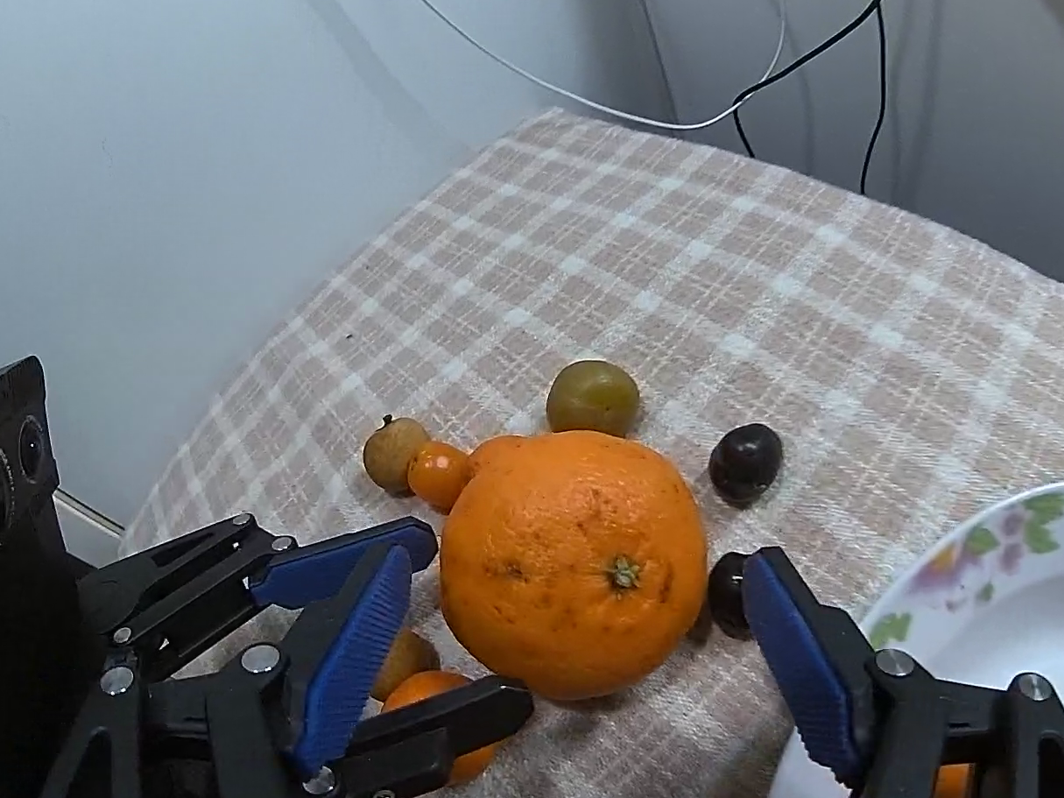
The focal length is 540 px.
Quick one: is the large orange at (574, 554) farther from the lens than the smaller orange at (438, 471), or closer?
Closer
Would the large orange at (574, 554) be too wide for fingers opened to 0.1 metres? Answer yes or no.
No
